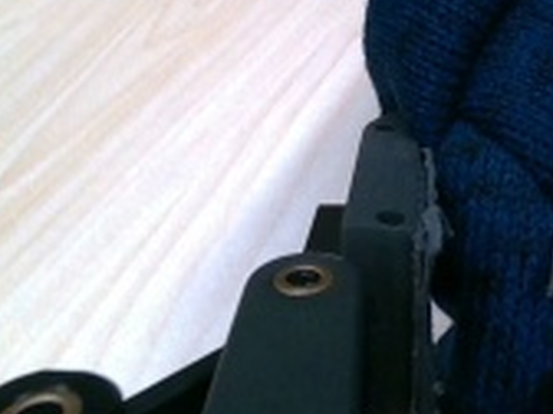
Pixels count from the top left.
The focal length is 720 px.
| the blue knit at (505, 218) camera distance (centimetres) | 8 |
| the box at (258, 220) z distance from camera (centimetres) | Not in the image |
